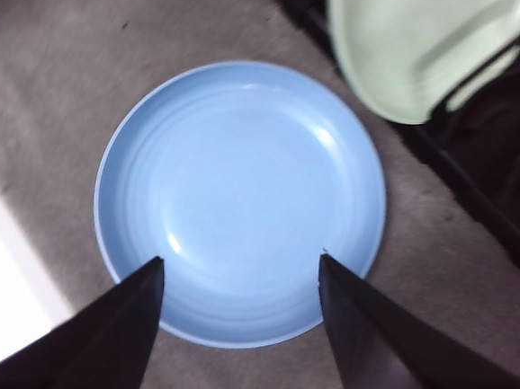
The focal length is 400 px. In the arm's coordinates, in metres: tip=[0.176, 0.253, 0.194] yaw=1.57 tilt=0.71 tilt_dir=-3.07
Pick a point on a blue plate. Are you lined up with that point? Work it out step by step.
Blue plate: pixel (238, 172)
Spot straight below the gripper: (252, 295)
Offset right in the image ≈ -0.010 m
Offset up in the image ≈ 0.089 m
Image right, in the arm's axes = (cos(yaw), sin(yaw)) = (cos(1.57), sin(1.57)) = (0.001, 1.000)
Image up, in the arm's axes = (-sin(yaw), cos(yaw)) = (-1.000, 0.001)
Move = offset right × image right + offset up × image up = -0.010 × (0.001, 1.000) + 0.089 × (-1.000, 0.001) = (-0.089, -0.010) m
Goal = tip + move = (0.176, 0.253) + (-0.089, -0.010) = (0.087, 0.243) m
Length of the move = √((-0.089)² + (-0.010)²) = 0.090 m
Lined up (within 0.02 m)? 0.090 ≥ 0.02, so no
